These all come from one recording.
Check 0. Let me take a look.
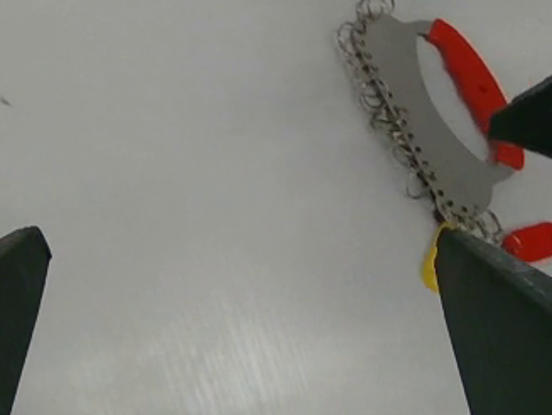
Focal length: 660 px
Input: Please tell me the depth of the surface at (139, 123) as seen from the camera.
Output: roughly 37.1 centimetres
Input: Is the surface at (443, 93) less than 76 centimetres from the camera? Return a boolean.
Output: true
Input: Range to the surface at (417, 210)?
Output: roughly 41.0 centimetres
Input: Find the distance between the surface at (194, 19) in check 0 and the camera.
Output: roughly 40.3 centimetres
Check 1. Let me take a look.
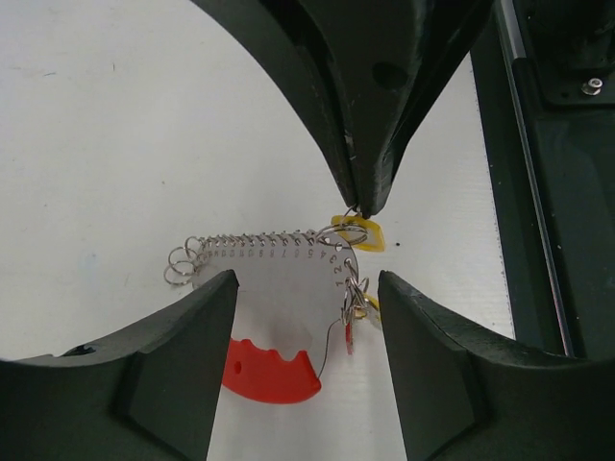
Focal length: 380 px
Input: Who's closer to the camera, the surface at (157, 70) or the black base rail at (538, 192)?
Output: the black base rail at (538, 192)
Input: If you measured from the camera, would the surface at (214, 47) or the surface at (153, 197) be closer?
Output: the surface at (153, 197)
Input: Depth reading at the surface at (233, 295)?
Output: roughly 14.5 centimetres
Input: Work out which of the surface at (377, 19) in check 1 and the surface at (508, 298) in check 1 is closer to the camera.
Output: the surface at (377, 19) in check 1
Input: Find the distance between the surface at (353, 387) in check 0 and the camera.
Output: roughly 36.5 centimetres
